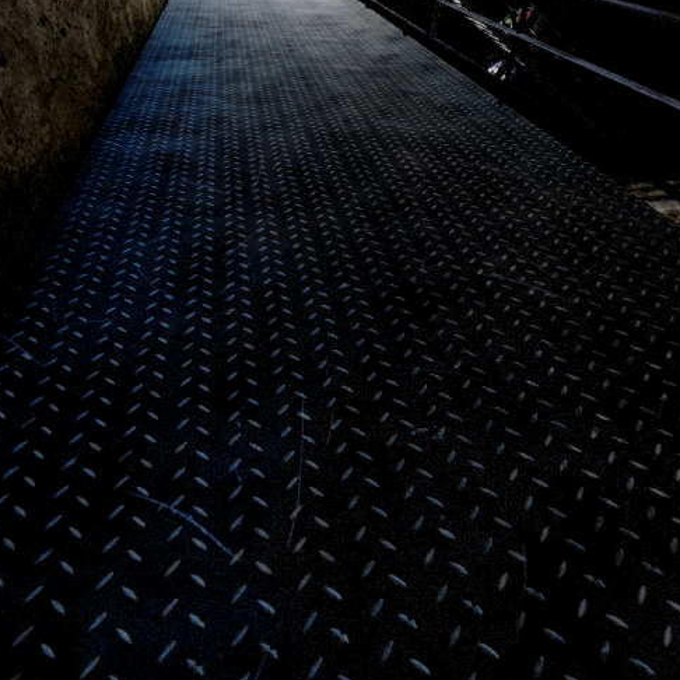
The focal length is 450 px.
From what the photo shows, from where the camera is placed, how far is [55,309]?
4.53 feet

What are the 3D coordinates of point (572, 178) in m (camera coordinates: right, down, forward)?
(1.11, -0.78, 2.11)

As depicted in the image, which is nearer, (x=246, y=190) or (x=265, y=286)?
(x=265, y=286)

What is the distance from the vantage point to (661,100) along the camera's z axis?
5.70 ft

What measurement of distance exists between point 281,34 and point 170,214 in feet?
11.3

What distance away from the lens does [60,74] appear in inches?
74.2

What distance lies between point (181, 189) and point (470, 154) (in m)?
1.47

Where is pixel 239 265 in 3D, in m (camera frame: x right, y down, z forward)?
(-0.36, -0.27, 1.57)

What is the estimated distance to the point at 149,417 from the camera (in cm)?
113

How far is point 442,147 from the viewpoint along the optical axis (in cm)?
232

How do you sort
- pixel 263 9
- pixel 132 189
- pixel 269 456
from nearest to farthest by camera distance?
pixel 269 456 → pixel 132 189 → pixel 263 9

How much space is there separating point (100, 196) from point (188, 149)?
0.58 m

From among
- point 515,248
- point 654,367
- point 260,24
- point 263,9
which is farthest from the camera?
point 263,9

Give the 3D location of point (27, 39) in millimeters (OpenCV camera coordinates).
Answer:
(-1219, -1171, 1595)

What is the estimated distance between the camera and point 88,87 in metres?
2.23

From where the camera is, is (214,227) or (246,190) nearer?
(214,227)

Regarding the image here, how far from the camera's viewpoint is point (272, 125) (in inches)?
97.8

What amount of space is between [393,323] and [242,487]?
650mm

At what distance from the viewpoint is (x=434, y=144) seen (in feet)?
7.69

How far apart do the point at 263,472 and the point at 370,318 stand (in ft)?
1.90

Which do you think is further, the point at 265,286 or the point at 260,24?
the point at 260,24

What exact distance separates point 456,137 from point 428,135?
0.51 ft

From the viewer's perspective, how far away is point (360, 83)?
3080 mm
